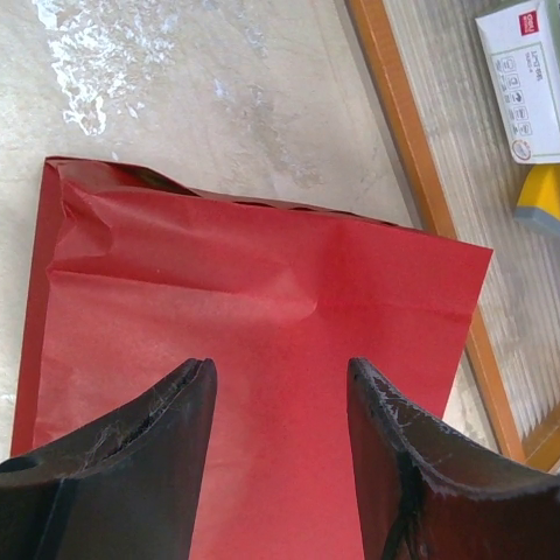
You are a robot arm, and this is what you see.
What side-to-side motion aligns the claw with the red paper at 182,274? Answer in millimetres.
Answer:
Left by 43 mm.
What side-to-side motion aligns the claw with the white box at 532,28? Answer in millimetres.
Answer:
Right by 151 mm.
Compute the depth of the white box at 532,28 in camera coordinates. Answer in millimetres.
Answer:
314 mm.
